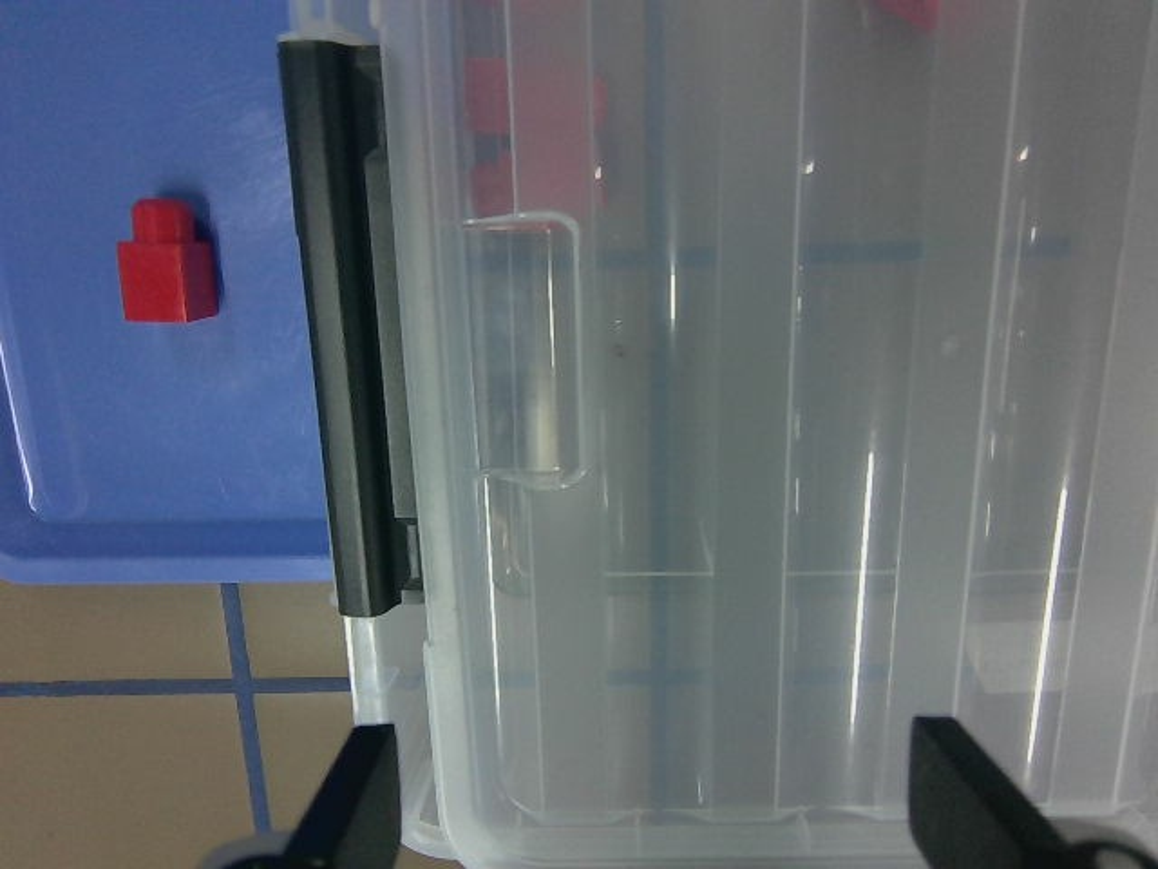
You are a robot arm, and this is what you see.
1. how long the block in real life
59mm
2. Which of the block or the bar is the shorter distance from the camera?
The bar
